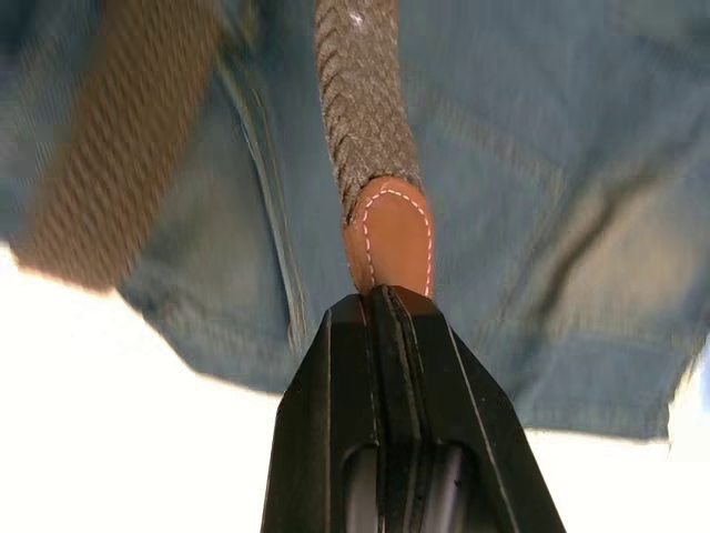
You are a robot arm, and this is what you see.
1. What is the distance between the camera and the spot at x=203, y=413? Tell me briefly.
Roughly 0.228 metres.
2. Report the depth value at the spot at x=356, y=40. Tell me briefly.
0.118 metres.
3. I'd like to know the distance between the spot at x=203, y=413 and the spot at x=433, y=147. Tell me briefly.
Somewhere around 0.182 metres.
4. Depth of the spot at x=353, y=347 from the viewer? Tell me briefly.
Somewhere near 0.071 metres.
